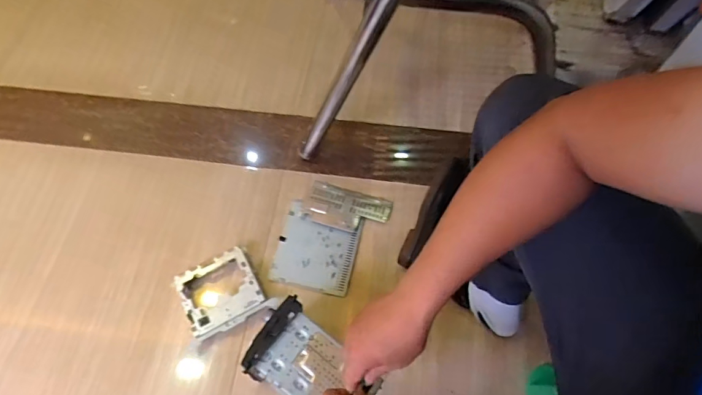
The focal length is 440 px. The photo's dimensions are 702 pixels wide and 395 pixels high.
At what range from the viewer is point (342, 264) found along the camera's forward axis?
89.9cm

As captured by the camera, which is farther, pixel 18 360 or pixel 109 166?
pixel 109 166

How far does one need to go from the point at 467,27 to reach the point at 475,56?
81mm

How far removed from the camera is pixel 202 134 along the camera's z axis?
1.066 m

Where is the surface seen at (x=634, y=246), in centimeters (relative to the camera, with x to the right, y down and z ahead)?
(28.6, 5.0, 44.6)

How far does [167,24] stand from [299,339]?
3.143 feet

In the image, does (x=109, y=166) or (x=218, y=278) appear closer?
(x=218, y=278)

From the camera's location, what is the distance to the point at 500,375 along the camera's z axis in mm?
800

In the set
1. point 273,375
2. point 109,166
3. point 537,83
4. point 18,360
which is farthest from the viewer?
point 109,166

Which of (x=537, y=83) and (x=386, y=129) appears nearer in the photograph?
(x=537, y=83)

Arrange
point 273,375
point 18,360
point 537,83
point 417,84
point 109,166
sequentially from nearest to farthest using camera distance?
point 537,83 < point 273,375 < point 18,360 < point 109,166 < point 417,84

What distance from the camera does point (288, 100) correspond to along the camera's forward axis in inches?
45.33

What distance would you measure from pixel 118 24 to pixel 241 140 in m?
0.602

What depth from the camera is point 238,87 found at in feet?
3.669

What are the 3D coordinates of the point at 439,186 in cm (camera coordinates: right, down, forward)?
(17.7, -2.1, 88.5)

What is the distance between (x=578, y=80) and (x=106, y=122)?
114.1 cm

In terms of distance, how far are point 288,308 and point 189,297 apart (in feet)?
0.958

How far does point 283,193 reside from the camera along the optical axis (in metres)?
0.964

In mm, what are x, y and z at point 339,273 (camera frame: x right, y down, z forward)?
(-24, 153, 889)

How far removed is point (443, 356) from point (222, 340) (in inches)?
15.96

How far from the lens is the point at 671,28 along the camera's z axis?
112.7cm

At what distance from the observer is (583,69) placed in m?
1.087

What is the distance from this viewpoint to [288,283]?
2.868ft
